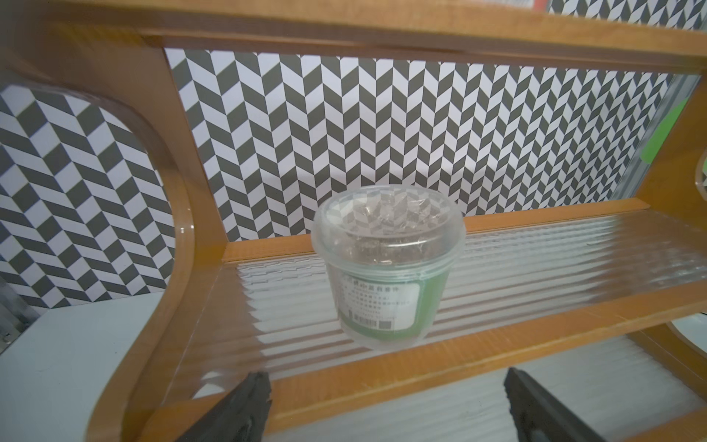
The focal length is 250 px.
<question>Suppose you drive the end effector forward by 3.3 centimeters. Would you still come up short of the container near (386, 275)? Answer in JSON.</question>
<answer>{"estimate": false}</answer>
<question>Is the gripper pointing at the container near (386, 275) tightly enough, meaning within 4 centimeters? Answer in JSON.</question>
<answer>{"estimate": true}</answer>
